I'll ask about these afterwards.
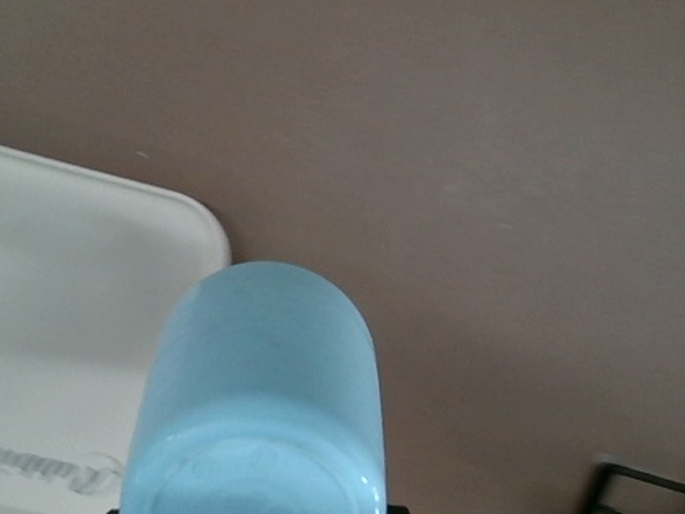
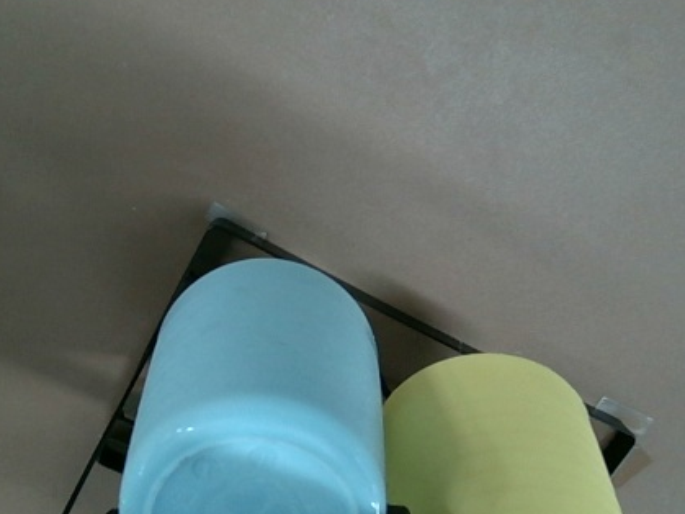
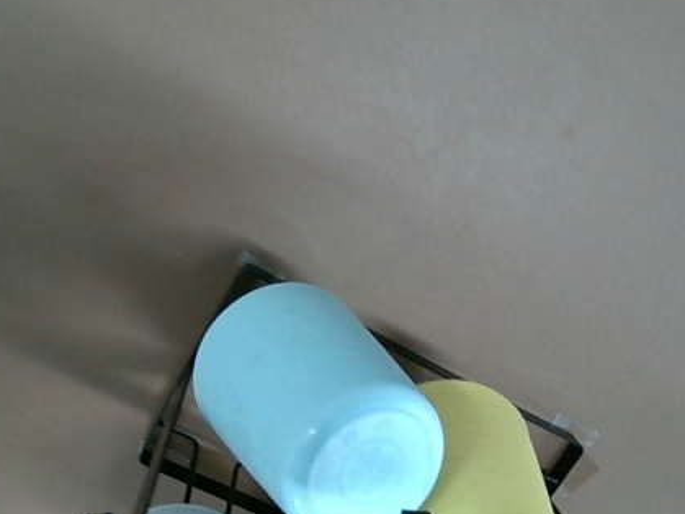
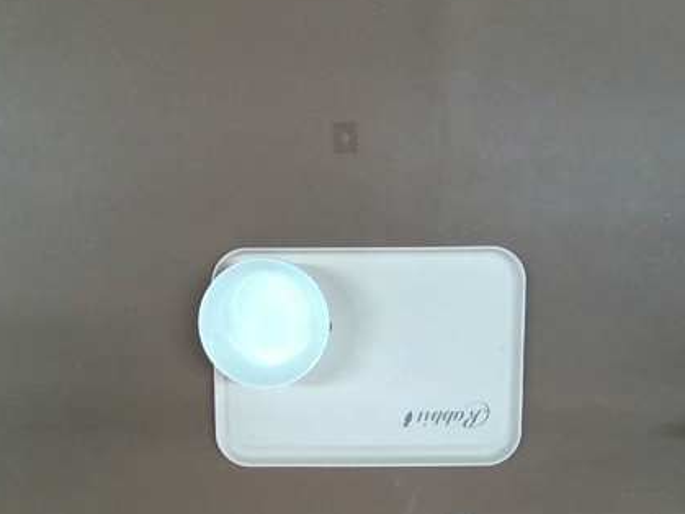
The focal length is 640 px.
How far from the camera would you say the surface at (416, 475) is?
Approx. 64.0 cm.

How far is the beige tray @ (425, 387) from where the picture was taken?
Approx. 63.6 cm.

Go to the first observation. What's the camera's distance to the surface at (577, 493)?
Approx. 39.1 cm.

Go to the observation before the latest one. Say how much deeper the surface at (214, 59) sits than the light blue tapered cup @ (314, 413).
Approx. 11.7 cm.

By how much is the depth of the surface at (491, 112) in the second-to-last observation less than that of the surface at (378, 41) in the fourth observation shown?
28.5 cm.

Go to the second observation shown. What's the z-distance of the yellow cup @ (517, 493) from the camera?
Approx. 16.5 cm.

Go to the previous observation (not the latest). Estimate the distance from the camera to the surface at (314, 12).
Approx. 31.2 cm.

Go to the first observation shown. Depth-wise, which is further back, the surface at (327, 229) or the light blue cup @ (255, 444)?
The surface at (327, 229).

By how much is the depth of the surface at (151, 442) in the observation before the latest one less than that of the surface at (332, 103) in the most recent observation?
26.2 cm.

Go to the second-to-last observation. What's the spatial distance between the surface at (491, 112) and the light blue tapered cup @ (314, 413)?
Approx. 20.2 cm.

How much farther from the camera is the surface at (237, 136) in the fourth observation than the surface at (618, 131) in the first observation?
25.7 cm.

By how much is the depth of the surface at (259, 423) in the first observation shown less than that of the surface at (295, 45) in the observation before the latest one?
18.8 cm.

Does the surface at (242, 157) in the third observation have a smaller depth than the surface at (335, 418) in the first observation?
No.

